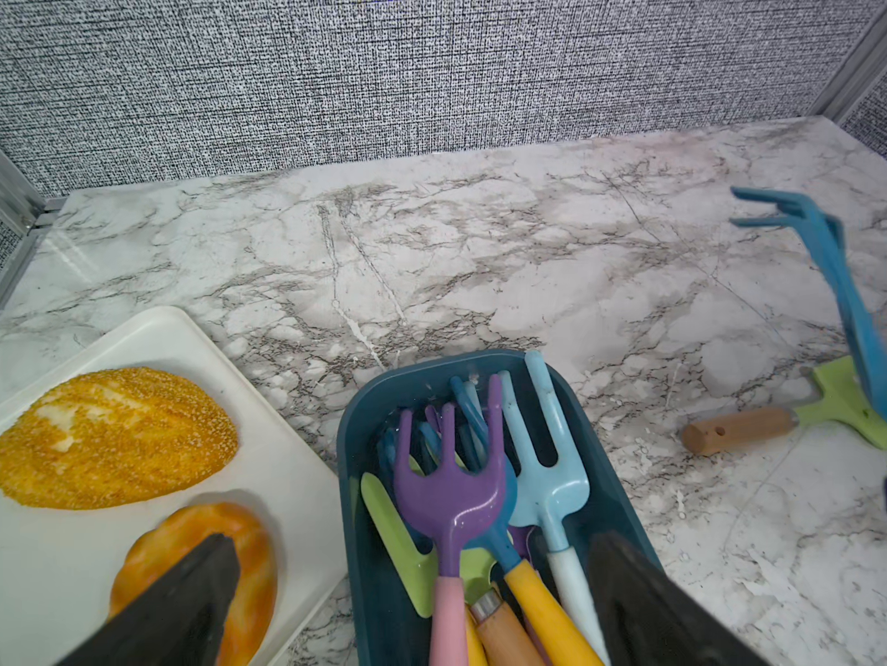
- Which way must you shift to be aligned with the white tray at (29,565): left or right?
- Left.
- Measure how far the white tray sits above or below the gripper's centerline in the wrist view.
- Down: 158 mm.
- pointing at the dark teal storage box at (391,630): required horizontal and vertical move
- Left: 9 mm, down: 161 mm.
- Give me the depth of the dark teal storage box.
- 226 mm.
